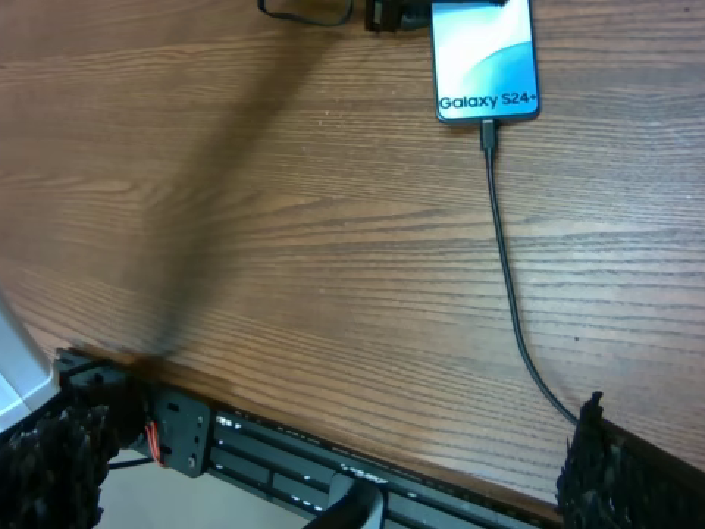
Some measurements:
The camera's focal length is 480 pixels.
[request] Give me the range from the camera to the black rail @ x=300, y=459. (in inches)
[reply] Close to 15.3 inches.
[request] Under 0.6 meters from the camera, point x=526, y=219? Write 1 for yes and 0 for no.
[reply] 1
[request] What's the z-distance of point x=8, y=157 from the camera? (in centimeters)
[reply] Roughly 66.2 centimeters.
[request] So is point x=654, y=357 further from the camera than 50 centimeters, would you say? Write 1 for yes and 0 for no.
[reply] 0
